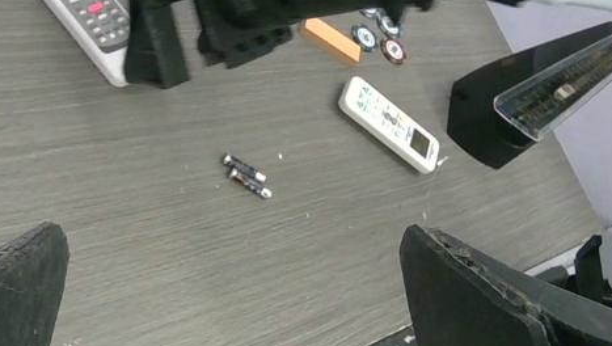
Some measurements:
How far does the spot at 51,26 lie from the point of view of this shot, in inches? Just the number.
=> 17.9
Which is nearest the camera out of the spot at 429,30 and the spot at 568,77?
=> spot at 568,77
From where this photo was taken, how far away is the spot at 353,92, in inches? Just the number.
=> 24.1
